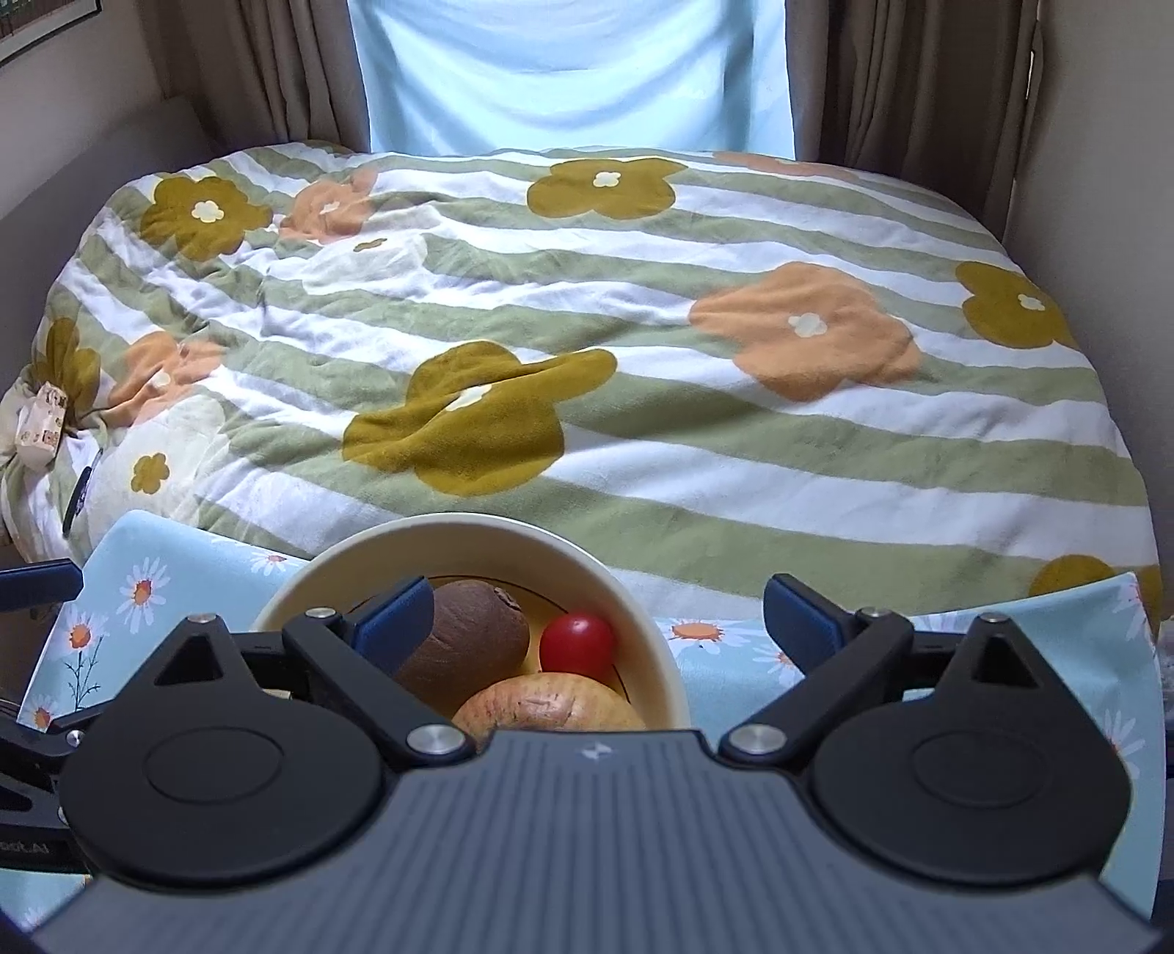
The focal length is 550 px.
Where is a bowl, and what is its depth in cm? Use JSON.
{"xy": [552, 577], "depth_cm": 23.1}
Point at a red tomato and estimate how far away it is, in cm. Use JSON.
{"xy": [577, 643], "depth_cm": 20.9}
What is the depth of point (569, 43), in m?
1.064
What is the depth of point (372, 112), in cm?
125.6
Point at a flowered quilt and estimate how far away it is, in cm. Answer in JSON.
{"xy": [723, 369], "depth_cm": 57.2}
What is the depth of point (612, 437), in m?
0.541
